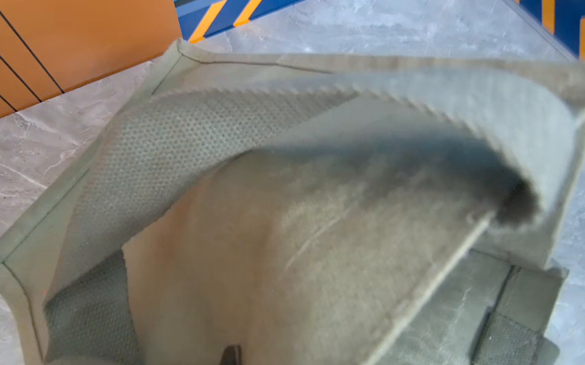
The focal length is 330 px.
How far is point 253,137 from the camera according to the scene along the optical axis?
0.084 meters

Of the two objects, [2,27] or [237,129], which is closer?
[237,129]

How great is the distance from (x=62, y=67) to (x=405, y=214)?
53.4 cm

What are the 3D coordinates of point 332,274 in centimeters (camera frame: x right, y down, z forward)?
(0.8, 1.9, 7.4)

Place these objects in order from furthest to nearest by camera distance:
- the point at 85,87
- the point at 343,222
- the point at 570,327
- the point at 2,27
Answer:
the point at 85,87
the point at 570,327
the point at 2,27
the point at 343,222

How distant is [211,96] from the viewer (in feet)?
0.263

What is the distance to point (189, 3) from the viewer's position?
1.542ft

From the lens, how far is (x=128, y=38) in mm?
459

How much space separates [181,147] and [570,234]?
53.5 centimetres

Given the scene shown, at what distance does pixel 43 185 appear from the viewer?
16.27 inches

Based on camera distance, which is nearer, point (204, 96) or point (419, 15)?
point (204, 96)

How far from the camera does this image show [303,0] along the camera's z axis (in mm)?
585

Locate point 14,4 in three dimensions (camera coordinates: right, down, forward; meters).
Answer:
(-0.325, -0.195, 0.345)

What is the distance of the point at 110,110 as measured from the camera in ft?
1.527

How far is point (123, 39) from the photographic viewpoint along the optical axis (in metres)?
0.455

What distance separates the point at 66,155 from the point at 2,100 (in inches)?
4.87
